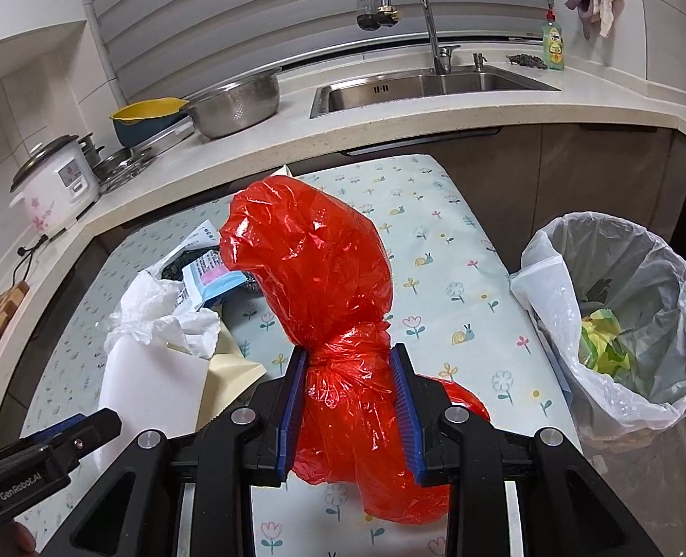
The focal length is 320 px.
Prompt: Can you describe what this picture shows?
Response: A black gripper holds a crumpled red plastic bag above a table with a floral cloth in a kitchen, with a sink and counter behind it and a lined trash bin to the right.

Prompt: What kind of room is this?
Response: A kitchen

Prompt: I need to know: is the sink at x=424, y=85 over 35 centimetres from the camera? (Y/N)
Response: Y

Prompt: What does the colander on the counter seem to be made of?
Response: Shiny metal, probably stainless steel

